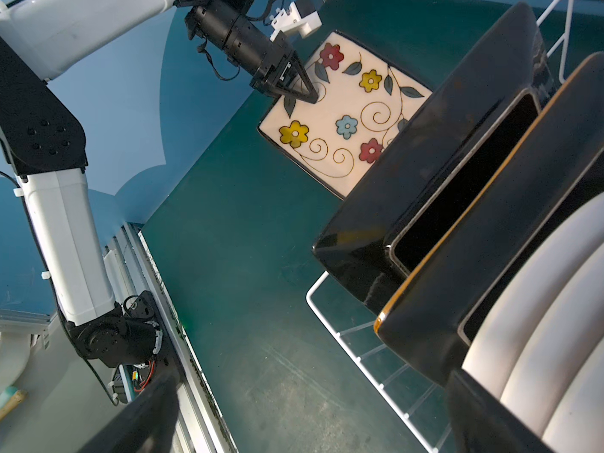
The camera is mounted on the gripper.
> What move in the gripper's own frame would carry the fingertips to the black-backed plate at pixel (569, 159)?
14.9 cm right, then 4.4 cm up, then 9.3 cm forward
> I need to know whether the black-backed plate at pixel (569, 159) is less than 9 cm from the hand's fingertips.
no
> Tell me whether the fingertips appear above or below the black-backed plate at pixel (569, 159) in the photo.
below
